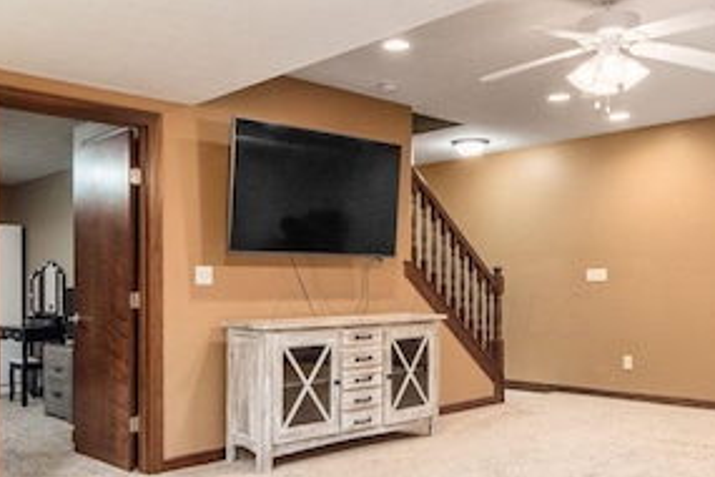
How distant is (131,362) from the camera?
4421mm

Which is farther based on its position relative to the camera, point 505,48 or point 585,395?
point 585,395

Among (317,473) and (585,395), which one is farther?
(585,395)

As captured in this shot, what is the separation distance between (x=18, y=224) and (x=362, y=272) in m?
5.40

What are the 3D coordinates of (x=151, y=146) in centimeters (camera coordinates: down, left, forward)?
(-51, 118, 450)

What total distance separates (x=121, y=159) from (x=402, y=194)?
204cm

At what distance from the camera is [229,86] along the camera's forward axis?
4182 mm

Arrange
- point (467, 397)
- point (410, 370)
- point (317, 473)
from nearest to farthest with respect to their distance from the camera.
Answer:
point (317, 473), point (410, 370), point (467, 397)

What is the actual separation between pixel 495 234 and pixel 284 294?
3461 millimetres

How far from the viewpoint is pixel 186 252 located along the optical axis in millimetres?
4541

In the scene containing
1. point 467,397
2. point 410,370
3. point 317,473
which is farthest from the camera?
point 467,397

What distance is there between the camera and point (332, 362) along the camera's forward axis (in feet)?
14.9

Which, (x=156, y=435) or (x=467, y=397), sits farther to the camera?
(x=467, y=397)

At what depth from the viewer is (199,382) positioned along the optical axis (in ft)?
14.8

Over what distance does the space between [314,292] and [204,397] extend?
1055mm

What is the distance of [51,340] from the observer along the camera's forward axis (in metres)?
7.18

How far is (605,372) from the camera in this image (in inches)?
263

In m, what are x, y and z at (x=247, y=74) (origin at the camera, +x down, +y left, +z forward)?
(-0.82, 0.54, 3.94)

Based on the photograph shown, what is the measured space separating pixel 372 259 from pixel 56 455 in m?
2.47

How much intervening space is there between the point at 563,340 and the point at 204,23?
16.6ft

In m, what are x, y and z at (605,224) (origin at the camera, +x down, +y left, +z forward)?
(-0.12, -2.38, 6.80)

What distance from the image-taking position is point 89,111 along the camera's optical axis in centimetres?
424

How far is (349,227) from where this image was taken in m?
5.09
